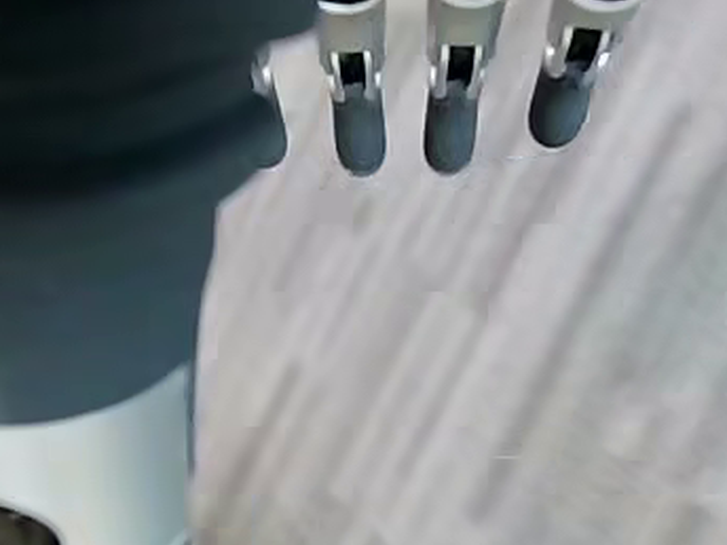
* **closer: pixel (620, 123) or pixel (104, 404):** Pixel (104, 404)
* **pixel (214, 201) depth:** 6.6 cm
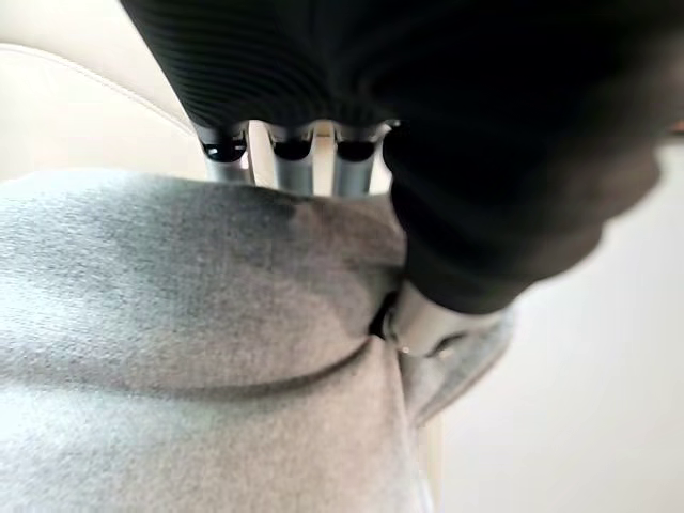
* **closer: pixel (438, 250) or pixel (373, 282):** Pixel (438, 250)
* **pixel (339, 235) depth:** 10.6 cm
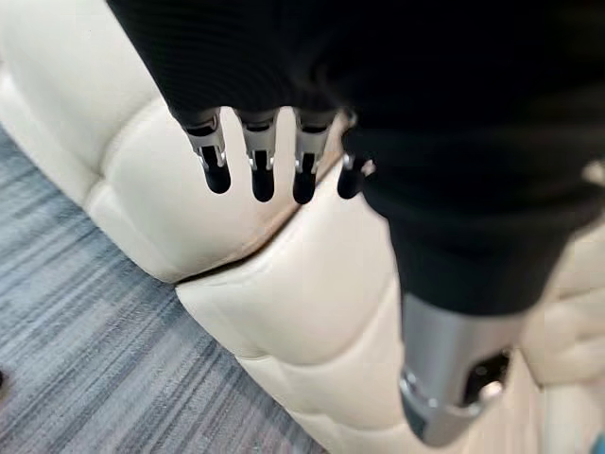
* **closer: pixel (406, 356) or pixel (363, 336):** Pixel (406, 356)
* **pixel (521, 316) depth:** 5.5 cm
